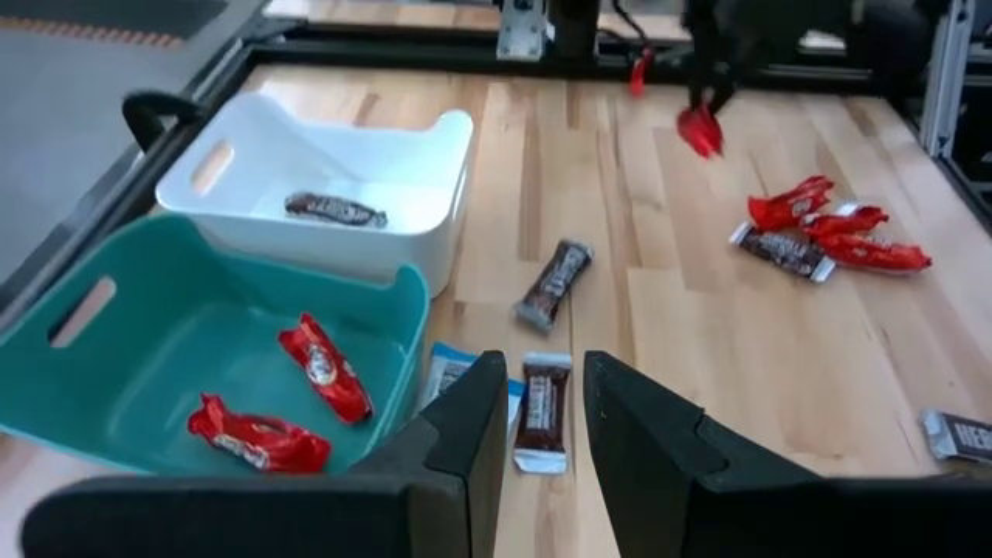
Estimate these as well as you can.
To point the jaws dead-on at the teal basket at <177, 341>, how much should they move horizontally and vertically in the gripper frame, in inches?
Go 9.1 inches left and 3.9 inches down.
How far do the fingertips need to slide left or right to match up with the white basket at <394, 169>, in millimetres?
For the white basket at <394, 169>: 102 millimetres left.
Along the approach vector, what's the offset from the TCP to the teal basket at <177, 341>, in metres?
0.209 metres more.
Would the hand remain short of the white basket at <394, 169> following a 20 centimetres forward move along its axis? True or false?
true
